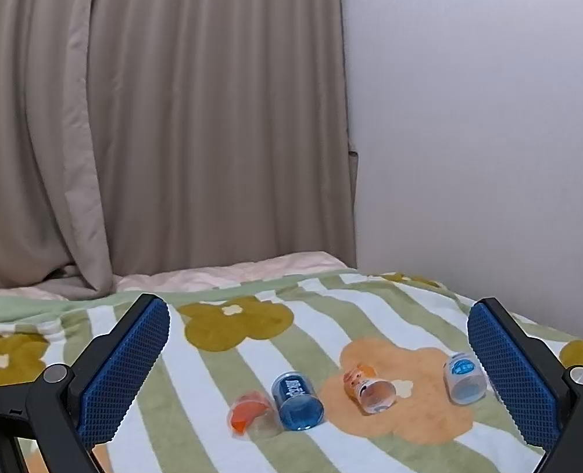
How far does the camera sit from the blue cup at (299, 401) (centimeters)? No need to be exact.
~48 cm
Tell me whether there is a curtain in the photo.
Yes, there is.
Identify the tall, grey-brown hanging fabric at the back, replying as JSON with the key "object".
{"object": "curtain"}
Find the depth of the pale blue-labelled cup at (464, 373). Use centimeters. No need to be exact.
~46 cm
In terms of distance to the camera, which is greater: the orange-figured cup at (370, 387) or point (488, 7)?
point (488, 7)
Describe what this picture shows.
Several small cups with blue or orange markings lie on a striped, patterned cloth in front of a grey-brown curtain and a pale wall, with a gripper's two dark blue fingers at the sides.
